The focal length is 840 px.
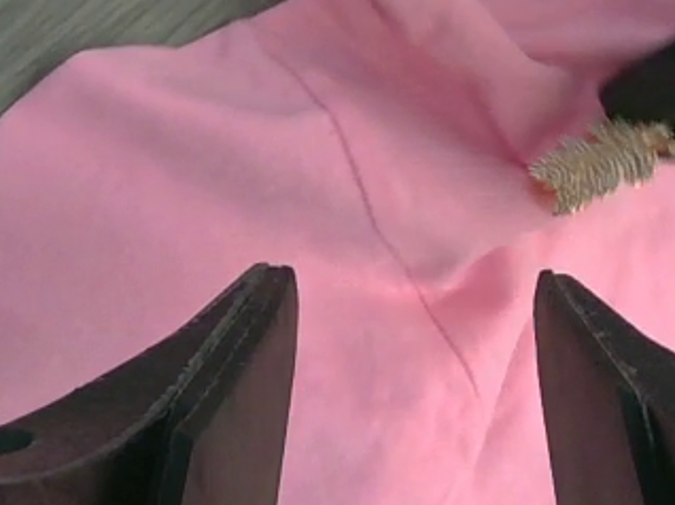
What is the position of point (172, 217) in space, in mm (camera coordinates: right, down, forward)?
(-43, -10, 227)

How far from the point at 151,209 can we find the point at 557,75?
11.6cm

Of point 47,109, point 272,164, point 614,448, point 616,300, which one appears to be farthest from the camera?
point 616,300

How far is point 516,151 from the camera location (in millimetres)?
237

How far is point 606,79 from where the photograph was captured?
0.704 ft

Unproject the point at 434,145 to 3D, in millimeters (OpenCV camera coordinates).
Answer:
(30, -33, 251)

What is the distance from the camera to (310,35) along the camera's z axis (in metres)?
0.239

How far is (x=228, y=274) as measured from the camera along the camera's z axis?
0.234 meters

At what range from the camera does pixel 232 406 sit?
0.103 metres

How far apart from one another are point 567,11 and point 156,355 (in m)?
0.189

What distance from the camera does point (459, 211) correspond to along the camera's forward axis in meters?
0.252

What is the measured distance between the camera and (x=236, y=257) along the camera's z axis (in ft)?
0.772

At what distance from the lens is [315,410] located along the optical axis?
24.8 centimetres

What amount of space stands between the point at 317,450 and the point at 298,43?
11.8 centimetres

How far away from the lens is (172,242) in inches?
8.97

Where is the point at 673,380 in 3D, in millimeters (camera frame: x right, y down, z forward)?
(37, 14, 89)

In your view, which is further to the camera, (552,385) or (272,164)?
(272,164)

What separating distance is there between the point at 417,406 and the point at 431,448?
1.5 cm

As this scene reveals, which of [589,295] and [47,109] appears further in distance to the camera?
[47,109]

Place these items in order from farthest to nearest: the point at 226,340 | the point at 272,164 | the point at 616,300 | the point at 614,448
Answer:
the point at 616,300
the point at 272,164
the point at 226,340
the point at 614,448

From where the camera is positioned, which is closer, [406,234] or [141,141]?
[141,141]

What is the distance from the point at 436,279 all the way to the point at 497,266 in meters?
0.023

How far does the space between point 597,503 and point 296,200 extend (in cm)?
15.6
